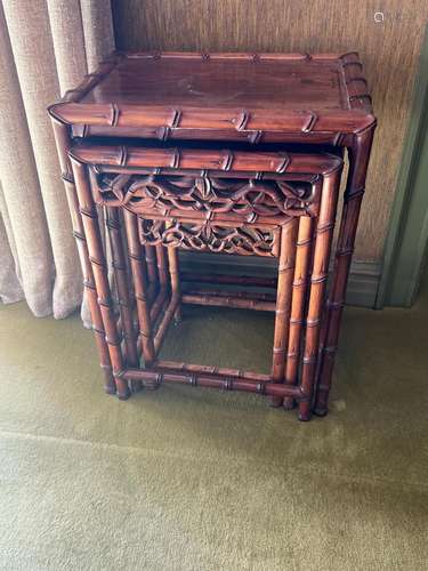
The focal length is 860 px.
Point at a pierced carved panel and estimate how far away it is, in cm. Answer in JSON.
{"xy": [207, 195], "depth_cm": 145.0}
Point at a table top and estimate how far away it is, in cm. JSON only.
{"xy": [223, 94], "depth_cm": 148.2}
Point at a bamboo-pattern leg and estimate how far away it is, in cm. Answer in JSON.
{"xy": [344, 262], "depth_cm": 151.6}
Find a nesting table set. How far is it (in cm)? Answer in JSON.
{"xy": [217, 200], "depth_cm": 145.3}
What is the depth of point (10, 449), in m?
1.657
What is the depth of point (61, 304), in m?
1.965
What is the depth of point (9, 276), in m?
2.029
